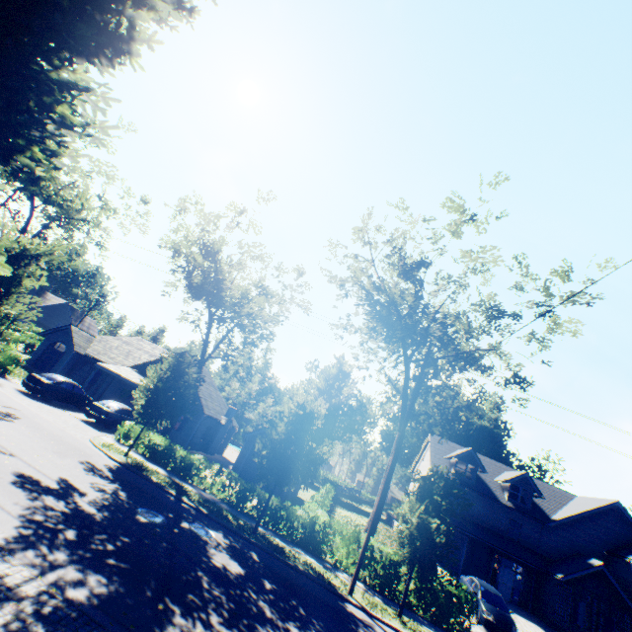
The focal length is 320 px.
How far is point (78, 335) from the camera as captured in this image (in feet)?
110

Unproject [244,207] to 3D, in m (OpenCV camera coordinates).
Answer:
(-4.44, -6.71, 19.61)

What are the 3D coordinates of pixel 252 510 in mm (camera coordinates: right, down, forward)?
(-3537, 10775, 17547)

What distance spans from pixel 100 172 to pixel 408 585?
130 feet

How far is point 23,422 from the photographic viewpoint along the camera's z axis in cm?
1470

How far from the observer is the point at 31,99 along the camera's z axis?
611 centimetres

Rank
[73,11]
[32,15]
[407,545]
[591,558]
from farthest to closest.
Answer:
1. [591,558]
2. [407,545]
3. [73,11]
4. [32,15]

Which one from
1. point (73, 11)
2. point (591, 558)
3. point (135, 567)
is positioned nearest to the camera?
point (73, 11)

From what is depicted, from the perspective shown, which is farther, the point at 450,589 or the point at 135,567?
the point at 450,589

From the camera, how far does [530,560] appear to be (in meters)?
26.5

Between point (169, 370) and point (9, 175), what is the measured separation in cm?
2897

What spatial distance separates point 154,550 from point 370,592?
35.8 feet

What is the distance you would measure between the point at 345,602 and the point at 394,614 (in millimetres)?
2748

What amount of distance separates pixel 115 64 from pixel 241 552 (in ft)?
52.5

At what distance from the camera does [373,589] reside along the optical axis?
15.5 metres

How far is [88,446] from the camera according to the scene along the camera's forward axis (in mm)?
15805

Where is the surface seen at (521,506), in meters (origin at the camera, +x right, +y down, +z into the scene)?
(19.02, 17.56, 29.19)

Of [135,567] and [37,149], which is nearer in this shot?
[37,149]

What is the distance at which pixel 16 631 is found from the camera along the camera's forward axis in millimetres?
4926

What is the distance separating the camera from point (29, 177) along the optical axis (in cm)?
2930

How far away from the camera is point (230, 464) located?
33.1m

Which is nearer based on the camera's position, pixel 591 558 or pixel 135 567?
pixel 135 567

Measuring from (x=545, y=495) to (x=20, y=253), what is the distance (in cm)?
4392
